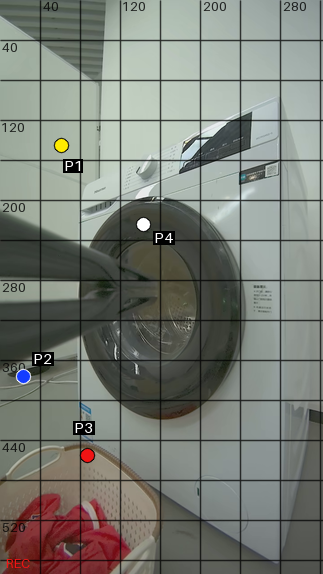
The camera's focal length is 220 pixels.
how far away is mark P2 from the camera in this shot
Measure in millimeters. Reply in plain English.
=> The distance from the camera to mark P2 comes out to 1263 millimeters.
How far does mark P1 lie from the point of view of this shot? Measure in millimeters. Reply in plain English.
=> Mark P1 sits 1289 millimeters from the camera.
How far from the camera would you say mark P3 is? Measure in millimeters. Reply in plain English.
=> Looking through the camera, mark P3 is about 494 millimeters away.
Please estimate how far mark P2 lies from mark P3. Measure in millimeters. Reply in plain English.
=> Mark P2 and mark P3 are 1013 millimeters apart.
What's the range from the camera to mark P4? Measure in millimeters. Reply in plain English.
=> The camera is separated from mark P4 by 501 millimeters.
